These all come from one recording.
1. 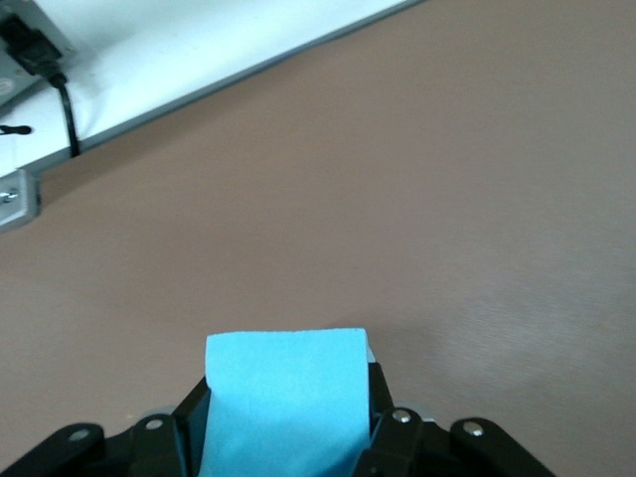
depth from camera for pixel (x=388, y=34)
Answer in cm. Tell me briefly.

Roughly 27.7 cm.

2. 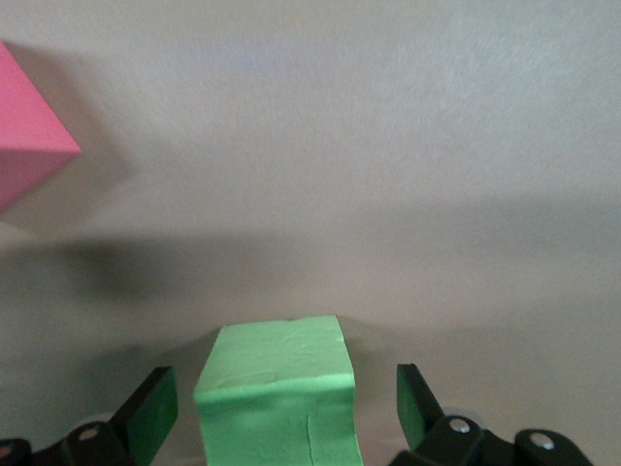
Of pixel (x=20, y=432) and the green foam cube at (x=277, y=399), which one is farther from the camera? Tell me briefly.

pixel (x=20, y=432)

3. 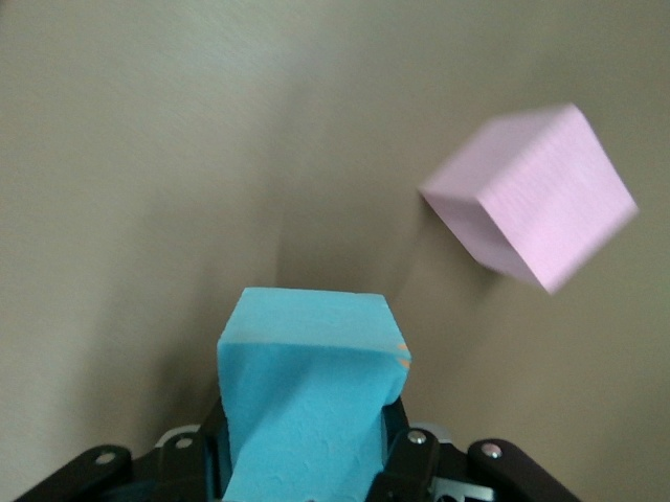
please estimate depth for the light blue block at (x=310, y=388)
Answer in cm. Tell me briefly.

Somewhere near 12.6 cm.

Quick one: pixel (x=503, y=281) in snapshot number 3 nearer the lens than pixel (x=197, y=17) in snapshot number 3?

no

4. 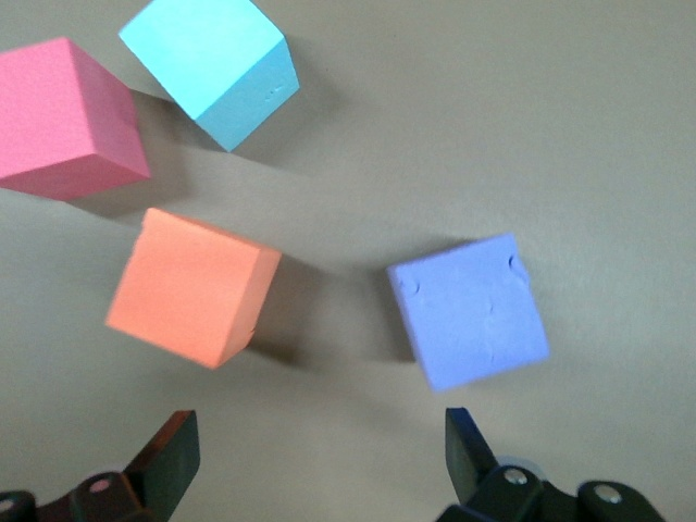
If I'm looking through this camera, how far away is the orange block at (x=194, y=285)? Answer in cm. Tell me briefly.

Close to 20.1 cm.

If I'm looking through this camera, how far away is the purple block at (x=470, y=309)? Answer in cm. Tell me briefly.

Depth: 20.5 cm.

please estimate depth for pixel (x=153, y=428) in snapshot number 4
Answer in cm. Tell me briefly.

The depth is 26.1 cm.

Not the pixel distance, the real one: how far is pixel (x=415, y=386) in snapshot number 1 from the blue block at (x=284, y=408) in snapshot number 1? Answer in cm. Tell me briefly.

About 8.0 cm apart.

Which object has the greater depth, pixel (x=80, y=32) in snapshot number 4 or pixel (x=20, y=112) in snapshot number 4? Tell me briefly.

Pixel (x=80, y=32) in snapshot number 4, it's more distant.

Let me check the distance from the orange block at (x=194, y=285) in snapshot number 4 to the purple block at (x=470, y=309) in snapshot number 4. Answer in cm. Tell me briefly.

They're about 13.4 cm apart.

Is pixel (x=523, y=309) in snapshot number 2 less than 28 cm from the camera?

yes

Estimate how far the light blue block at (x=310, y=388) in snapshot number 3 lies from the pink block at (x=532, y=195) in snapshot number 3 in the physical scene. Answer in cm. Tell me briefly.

It comes to 12.3 cm.

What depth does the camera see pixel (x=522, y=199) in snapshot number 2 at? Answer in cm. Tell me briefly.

About 18.5 cm from the camera.

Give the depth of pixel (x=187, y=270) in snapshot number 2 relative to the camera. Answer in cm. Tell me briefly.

That's 19.0 cm.

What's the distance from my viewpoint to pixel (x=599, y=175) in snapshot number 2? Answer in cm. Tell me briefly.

Roughly 18.4 cm.

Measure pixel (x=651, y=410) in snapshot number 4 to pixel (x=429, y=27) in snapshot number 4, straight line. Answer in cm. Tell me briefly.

Around 27.4 cm, point to point.

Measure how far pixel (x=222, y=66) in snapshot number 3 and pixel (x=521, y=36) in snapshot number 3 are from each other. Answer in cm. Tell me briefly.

Just about 16.0 cm.

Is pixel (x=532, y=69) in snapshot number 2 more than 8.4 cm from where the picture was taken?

yes

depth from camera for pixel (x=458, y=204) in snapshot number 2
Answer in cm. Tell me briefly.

Roughly 18.5 cm from the viewpoint.

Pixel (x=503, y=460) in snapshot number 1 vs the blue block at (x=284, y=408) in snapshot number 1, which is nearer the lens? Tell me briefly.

Pixel (x=503, y=460) in snapshot number 1 is nearer.

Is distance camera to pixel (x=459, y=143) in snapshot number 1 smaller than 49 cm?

yes

